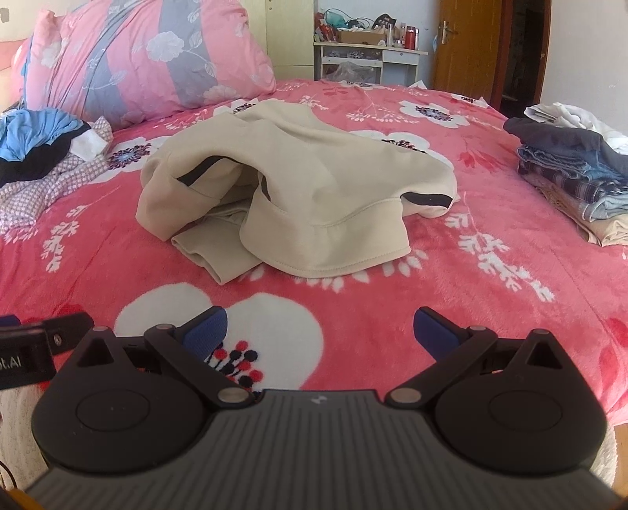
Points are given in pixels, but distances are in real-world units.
distance from the point at (445,206) to the point at (537,188) is roughly 33.7 cm
Relative to the camera, the point at (445,206) sits at a depth of 33.3 cm.
The Euclidean distance from the point at (295,224) to the point at (486,152) measures 58.0 cm.
The segment joining the point at (499,38) and the point at (486,40) has a length of 21.0 cm.
From the camera's viewpoint, the closer of the point at (295,224) and the point at (486,40) is the point at (295,224).
The point at (433,82) appears at a camera distance of 196.6 cm.
